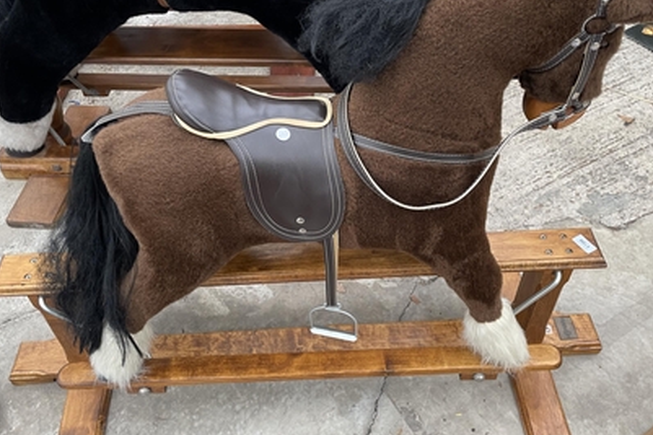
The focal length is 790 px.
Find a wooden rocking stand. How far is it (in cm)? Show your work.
Pixel: (316, 351)
Edges: (13, 370), (585, 316)
Size in the image = sqrt((585 - 13)^2 + (370 - 316)^2) = 575 px
True size ≈ 119.4 cm
Depth = focal length * true size / size in the image = 790 * 119.4 / 575 = 164.0 cm
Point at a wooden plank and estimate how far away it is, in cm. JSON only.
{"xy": [311, 263], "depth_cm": 154.6}
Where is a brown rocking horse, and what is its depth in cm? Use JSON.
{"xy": [365, 155], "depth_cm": 129.5}
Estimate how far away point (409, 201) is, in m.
1.313
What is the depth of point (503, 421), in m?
1.704
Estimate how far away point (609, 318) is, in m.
1.884
